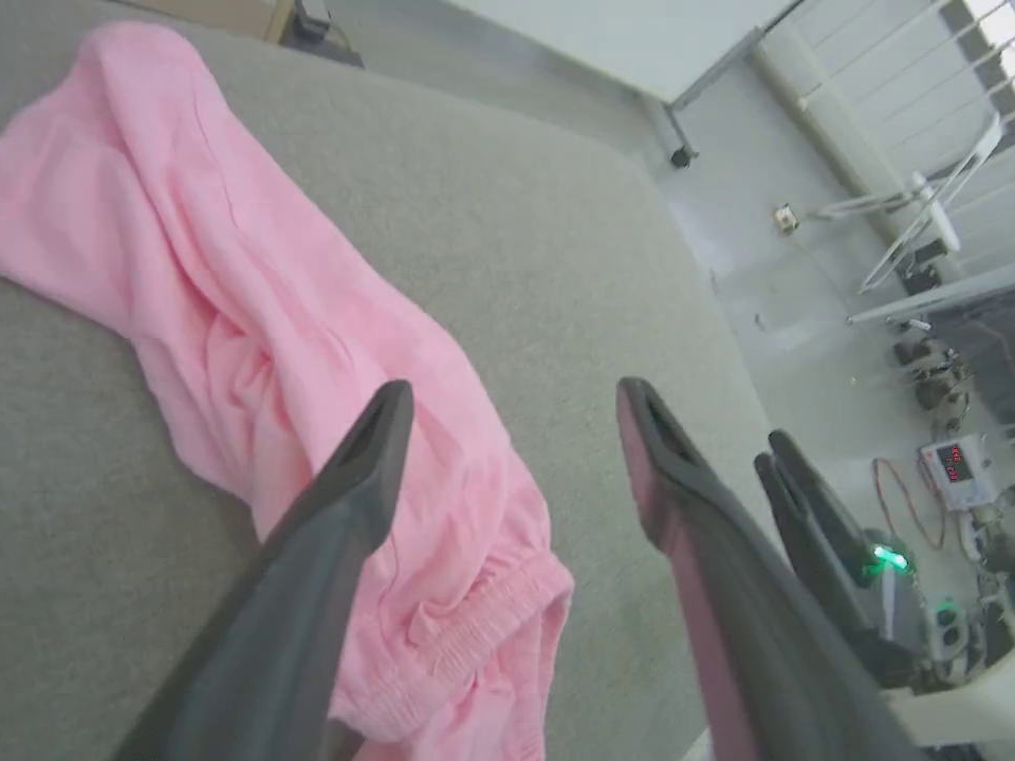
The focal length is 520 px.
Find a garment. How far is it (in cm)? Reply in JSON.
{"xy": [244, 318], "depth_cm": 18.9}
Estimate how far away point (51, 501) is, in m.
0.15
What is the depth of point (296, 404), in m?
0.18
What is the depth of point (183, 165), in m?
0.20
